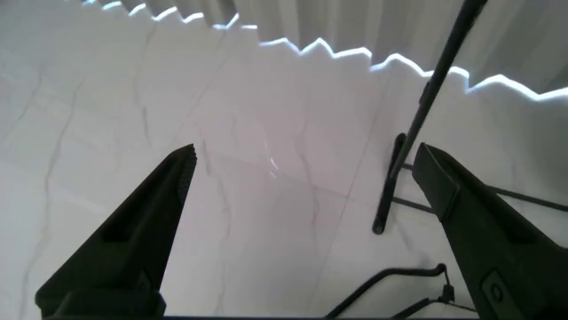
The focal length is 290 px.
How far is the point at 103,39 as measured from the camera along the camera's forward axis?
155.6cm

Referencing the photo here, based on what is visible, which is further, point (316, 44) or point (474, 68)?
point (316, 44)

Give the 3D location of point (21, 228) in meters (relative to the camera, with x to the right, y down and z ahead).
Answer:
(-1.051, 0.267, 1.153)

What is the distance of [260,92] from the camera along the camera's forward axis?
1.29m

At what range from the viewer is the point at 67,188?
1.20 meters

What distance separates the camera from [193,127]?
1259mm

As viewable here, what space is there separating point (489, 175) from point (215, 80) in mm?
1188

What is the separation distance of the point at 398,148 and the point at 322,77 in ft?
1.50

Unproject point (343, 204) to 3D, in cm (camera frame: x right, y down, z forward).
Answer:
(22.8, 15.3, 104.4)

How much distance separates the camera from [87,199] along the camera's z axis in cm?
116.8

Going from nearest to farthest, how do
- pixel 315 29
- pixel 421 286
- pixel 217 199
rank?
pixel 421 286
pixel 217 199
pixel 315 29

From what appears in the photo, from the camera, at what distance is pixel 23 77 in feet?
4.97

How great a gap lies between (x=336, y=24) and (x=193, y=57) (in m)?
0.71

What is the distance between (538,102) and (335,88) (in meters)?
0.78

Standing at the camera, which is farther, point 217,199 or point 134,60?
point 134,60

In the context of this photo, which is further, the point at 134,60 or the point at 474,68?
the point at 134,60

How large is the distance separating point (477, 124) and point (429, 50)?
0.35 m

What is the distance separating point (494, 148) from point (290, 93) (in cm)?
82.1

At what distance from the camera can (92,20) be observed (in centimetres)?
162.8

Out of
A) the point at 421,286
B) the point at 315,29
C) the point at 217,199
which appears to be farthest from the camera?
the point at 315,29

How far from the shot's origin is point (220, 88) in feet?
4.34

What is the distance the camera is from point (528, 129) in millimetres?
1065

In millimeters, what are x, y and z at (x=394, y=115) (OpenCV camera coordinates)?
(460, -190, 1160)
